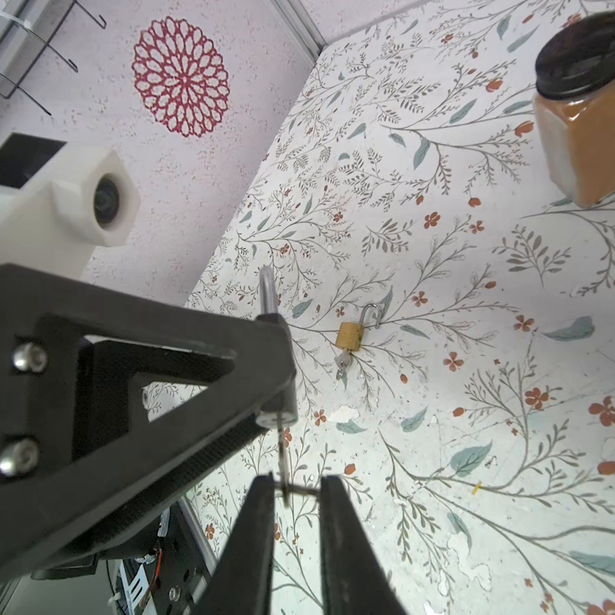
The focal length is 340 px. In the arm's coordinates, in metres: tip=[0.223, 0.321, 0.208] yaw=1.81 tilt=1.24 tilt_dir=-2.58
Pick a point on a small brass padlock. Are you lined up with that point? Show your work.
Small brass padlock: at (350, 331)
Where the gripper would land, going straight down: (505, 535)
Gap right in the image ≈ -0.081 m
Gap up in the image ≈ 0.161 m
Image right, in the arm's axes = (cos(yaw), sin(yaw)) = (cos(1.81), sin(1.81)) = (-0.237, 0.972)
Image up, in the arm's axes = (-sin(yaw), cos(yaw)) = (-0.972, -0.237)
Move = gap right * image right + gap up * image up = -0.081 * (-0.237, 0.972) + 0.161 * (-0.972, -0.237) = (-0.137, -0.117) m
Goal = tip + move = (0.223, 0.321) + (-0.137, -0.117) = (0.086, 0.204) m
Length of the move = sqrt((-0.137)^2 + (-0.117)^2) = 0.180 m
Lined up (within 0.02 m)? 0.180 >= 0.02, so no
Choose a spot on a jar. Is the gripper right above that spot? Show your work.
Jar: at (589, 99)
Where the gripper would land, going straight down: (505, 535)
Gap right in the image ≈ 0.131 m
Gap up in the image ≈ 0.179 m
Image right, in the arm's axes = (cos(yaw), sin(yaw)) = (cos(1.81), sin(1.81)) = (-0.237, 0.972)
Image up, in the arm's axes = (-sin(yaw), cos(yaw)) = (-0.972, -0.237)
Move = gap right * image right + gap up * image up = 0.131 * (-0.237, 0.972) + 0.179 * (-0.972, -0.237) = (-0.205, 0.085) m
Goal = tip + move = (0.223, 0.321) + (-0.205, 0.085) = (0.018, 0.406) m
Length of the move = sqrt((-0.205)^2 + 0.085^2) = 0.222 m
Lined up (within 0.02 m)? 0.222 >= 0.02, so no
